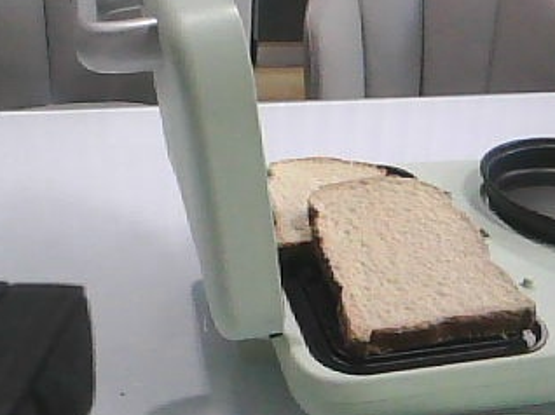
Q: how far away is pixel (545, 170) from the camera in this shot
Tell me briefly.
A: 67 cm, roughly.
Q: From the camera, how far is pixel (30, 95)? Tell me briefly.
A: About 172 cm from the camera.
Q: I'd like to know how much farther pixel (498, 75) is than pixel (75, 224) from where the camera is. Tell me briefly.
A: By about 76 cm.
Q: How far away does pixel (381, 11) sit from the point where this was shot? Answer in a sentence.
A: It's 142 cm away.
